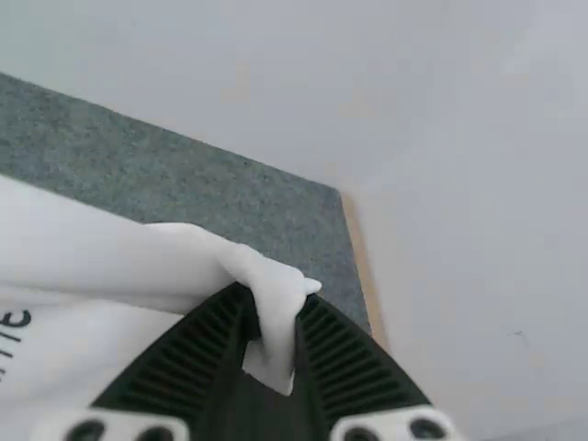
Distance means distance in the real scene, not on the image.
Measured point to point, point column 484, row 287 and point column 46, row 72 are 22.4 inches apart.
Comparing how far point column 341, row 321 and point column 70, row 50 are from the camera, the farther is point column 70, row 50.
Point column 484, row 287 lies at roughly 19.7 inches from the camera.
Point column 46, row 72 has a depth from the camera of 18.6 inches.
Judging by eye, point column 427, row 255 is 22.5 inches from the camera.
